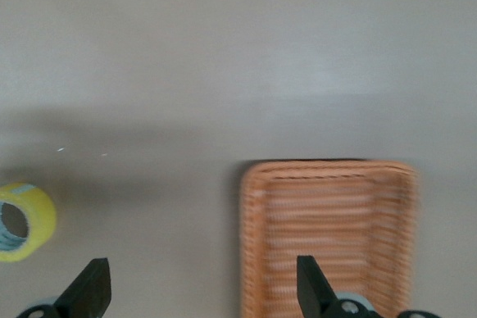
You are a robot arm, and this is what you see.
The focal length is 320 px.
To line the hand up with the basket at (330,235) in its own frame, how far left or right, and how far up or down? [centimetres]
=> right: 18.5 / down: 12.3
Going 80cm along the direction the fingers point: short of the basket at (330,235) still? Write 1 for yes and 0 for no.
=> 0
